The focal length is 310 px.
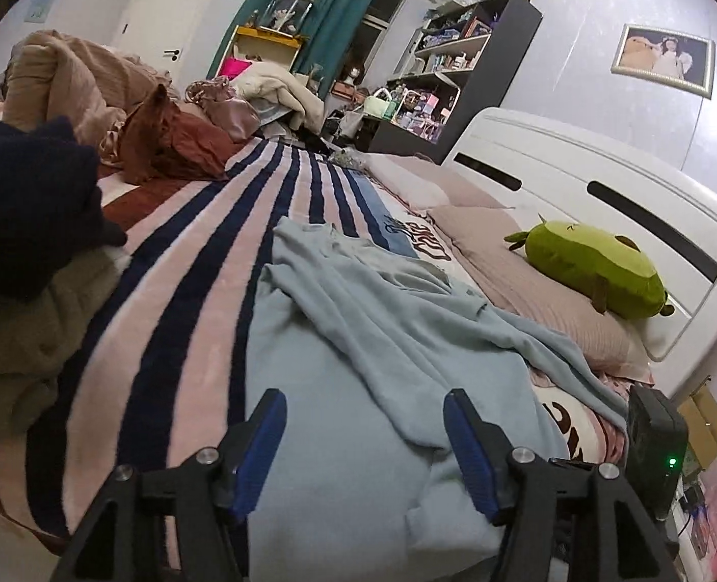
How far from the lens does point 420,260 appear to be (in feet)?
1.88

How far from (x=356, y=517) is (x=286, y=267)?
9.70 inches

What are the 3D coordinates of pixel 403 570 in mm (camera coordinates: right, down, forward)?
(27, 172, 134)

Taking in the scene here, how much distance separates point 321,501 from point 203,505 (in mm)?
129

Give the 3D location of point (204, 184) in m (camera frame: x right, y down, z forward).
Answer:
(-0.297, -0.211, 0.527)

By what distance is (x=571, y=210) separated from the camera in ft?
2.74

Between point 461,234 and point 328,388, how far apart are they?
636 millimetres

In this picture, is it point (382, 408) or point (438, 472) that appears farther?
point (382, 408)

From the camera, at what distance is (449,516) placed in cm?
16.8

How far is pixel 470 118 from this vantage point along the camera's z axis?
4.836 ft

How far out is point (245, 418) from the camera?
0.591 ft

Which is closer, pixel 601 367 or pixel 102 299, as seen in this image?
pixel 102 299

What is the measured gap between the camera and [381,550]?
0.14m

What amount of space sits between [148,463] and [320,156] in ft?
4.49

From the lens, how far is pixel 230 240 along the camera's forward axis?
0.38 meters

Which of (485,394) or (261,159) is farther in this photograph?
(261,159)

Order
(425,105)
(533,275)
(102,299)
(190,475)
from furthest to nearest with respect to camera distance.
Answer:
(425,105) > (533,275) > (102,299) > (190,475)

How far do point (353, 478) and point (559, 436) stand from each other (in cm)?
25.9

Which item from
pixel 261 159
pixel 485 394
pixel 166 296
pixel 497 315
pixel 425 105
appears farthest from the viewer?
pixel 425 105

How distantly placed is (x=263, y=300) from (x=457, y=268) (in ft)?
1.61

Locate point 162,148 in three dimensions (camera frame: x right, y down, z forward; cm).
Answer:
(-35.5, -26.5, 44.1)

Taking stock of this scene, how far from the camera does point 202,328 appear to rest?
23.4 centimetres

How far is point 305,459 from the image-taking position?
174mm
